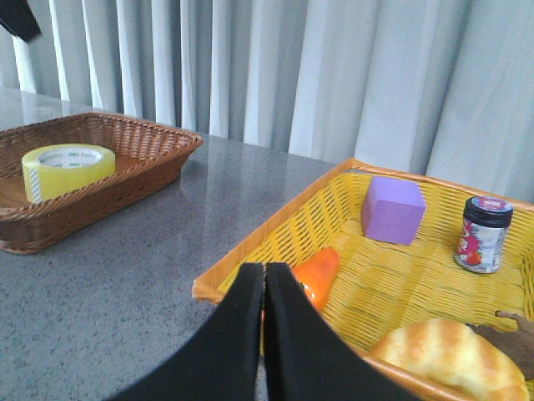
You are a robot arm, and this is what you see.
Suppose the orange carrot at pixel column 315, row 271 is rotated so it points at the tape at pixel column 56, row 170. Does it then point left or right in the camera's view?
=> left
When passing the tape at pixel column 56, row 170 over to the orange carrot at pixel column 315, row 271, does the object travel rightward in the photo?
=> yes
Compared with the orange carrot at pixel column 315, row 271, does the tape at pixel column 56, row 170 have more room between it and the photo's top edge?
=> no
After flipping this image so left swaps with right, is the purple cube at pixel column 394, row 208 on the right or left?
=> left
